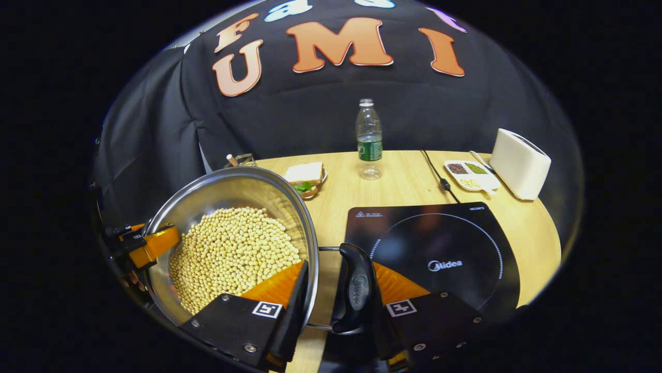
Query: Quick sanity check: pixel (211, 100) more than 10 inches out from the camera?
Result: Yes.
Query: I want to know how far pixel (342, 115) is from the camera. Use inches.
Result: 21.9 inches.
Query: Find the distance between pixel (364, 312) and the camera. Use inches.
Result: 2.8 inches.
Query: What depth would a depth sensor at the camera report for pixel (404, 266), in inches?
Result: 6.4 inches.
